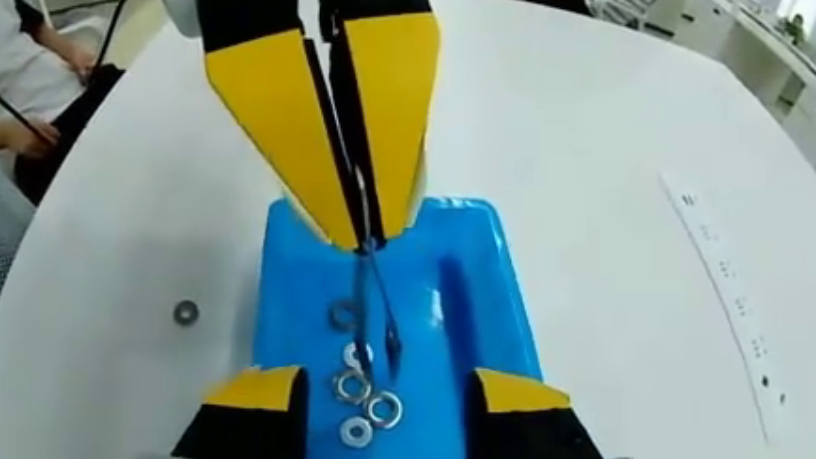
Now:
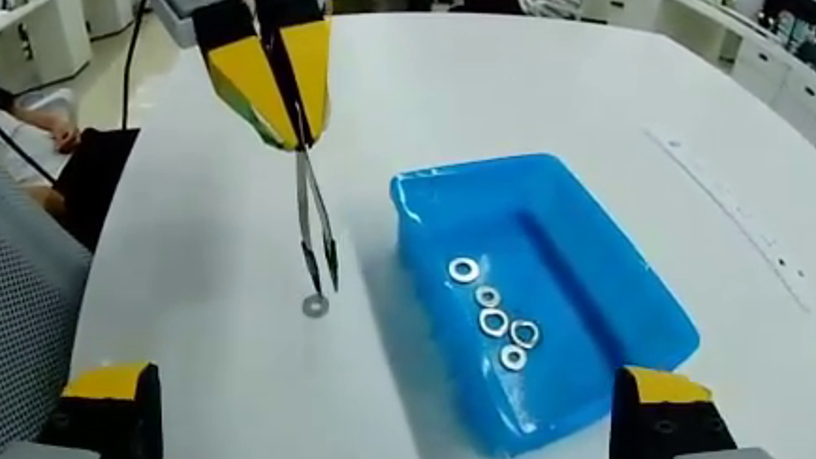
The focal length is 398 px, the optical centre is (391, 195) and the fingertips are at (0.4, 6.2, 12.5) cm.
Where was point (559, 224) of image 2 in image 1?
[478, 284]
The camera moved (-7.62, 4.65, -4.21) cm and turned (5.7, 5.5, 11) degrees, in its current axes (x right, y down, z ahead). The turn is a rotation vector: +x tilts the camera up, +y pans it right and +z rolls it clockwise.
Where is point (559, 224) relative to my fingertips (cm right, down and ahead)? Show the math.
In image 1: (478, 284)
Lens distortion: too large to triangulate
Estimated depth ≈ 25.9 cm
Right of the camera ≈ 11.7 cm
Down from the camera ≈ 2.1 cm
Offset = (right, down, depth) - fingertips = (11.7, 2.1, 25.9) - (0.4, 6.2, 12.5) = (11.3, -4.1, 13.4) cm
Between the fingers? no
